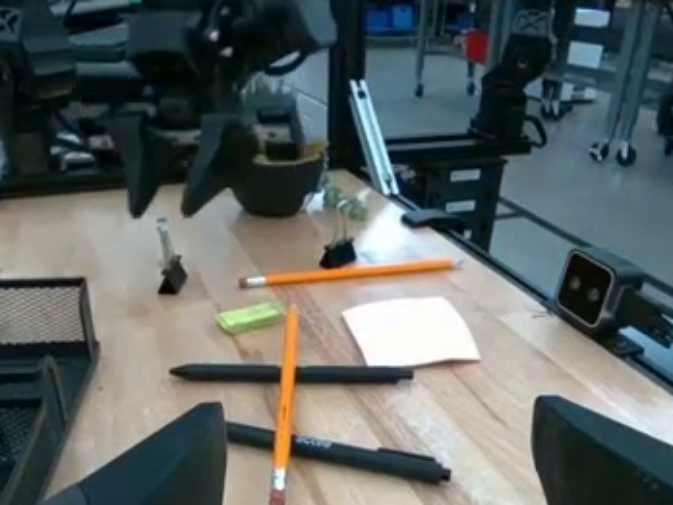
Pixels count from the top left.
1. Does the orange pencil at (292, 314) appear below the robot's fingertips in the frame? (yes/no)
No
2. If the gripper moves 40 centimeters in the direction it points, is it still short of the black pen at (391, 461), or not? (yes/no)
No
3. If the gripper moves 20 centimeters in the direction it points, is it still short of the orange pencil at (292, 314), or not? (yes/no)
Yes
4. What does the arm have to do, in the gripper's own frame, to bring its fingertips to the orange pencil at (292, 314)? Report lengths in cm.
Left 2.7 centimeters, down 9.1 centimeters, forward 29.8 centimeters
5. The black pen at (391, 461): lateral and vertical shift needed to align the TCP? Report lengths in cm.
Right 2.6 centimeters, down 12.0 centimeters
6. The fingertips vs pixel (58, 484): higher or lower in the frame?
Higher
